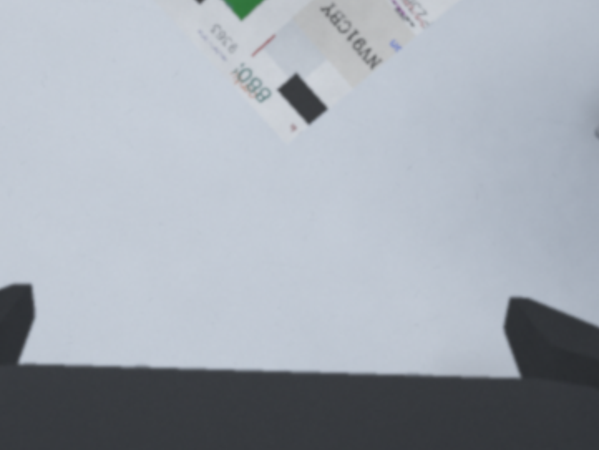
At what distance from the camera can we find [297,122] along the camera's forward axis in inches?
15.74

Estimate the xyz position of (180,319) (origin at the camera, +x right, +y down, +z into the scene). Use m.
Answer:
(-0.074, 0.058, 0.453)

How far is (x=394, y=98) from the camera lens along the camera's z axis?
0.395 meters

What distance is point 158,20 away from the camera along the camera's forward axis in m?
0.376

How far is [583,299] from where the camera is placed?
1.471 feet

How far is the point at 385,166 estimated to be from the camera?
0.412 m

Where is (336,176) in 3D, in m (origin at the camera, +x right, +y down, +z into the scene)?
(0.020, -0.027, 0.414)

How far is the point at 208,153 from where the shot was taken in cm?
40.7

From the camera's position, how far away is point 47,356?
18.26 inches

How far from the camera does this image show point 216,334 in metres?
0.457

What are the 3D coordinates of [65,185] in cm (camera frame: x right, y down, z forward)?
(-13.3, -2.3, 41.4)

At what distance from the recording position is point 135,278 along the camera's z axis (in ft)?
1.444
